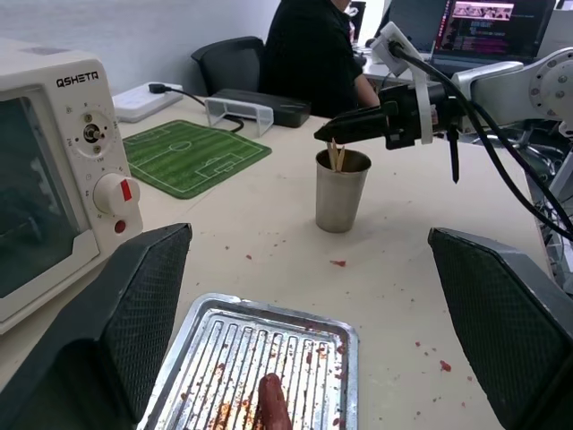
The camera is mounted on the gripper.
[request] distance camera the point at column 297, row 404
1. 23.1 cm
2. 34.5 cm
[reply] 1
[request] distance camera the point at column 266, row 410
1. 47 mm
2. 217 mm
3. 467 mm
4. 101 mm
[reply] 2
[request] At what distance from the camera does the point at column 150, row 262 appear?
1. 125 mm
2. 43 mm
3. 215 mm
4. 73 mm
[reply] 4
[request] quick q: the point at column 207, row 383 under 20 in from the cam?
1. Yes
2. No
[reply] 1
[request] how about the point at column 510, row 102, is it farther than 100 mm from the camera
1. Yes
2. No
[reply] 1
